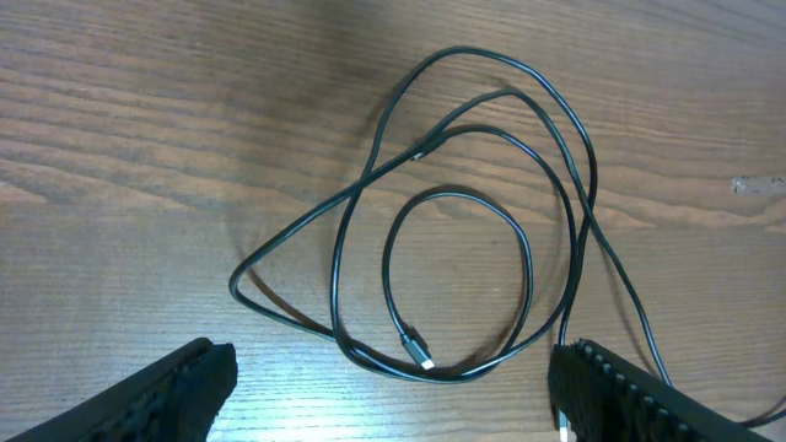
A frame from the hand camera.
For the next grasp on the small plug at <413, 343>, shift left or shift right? Right
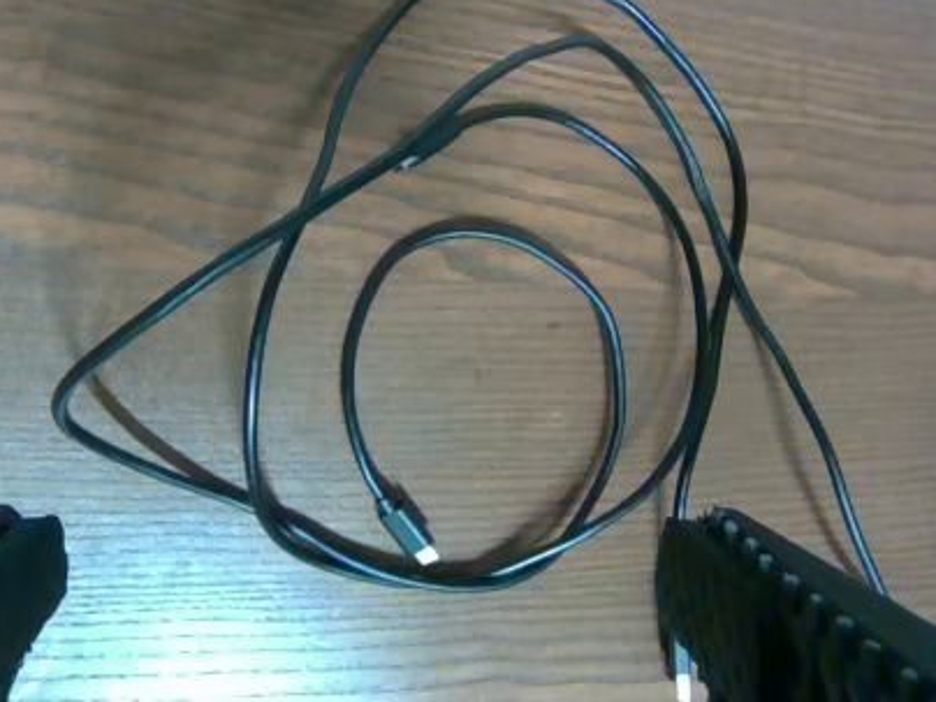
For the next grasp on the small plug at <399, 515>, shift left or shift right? Right
